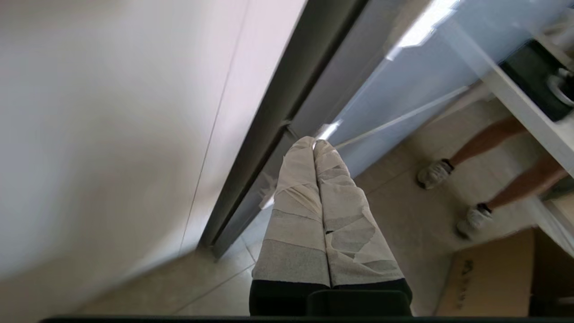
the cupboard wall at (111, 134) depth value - 30.5 cm
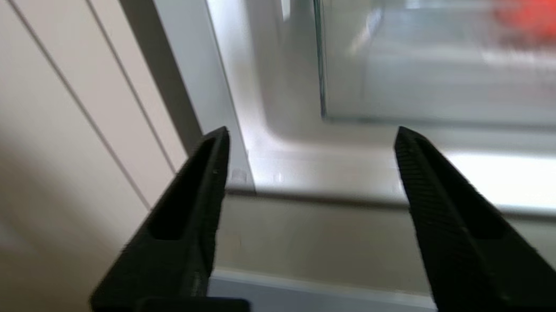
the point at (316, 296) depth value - 23.8 cm
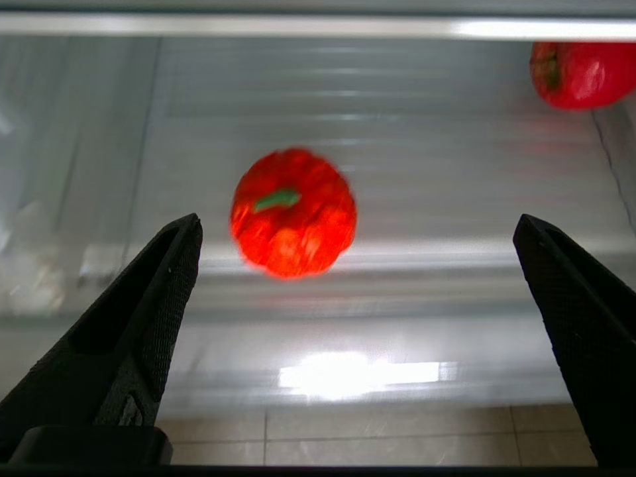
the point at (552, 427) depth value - 107.2 cm
